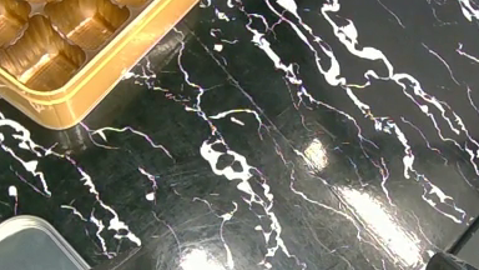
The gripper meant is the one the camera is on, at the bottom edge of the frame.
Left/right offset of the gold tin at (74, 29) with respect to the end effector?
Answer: Left: 15.9 cm
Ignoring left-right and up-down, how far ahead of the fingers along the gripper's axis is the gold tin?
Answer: 23.5 cm
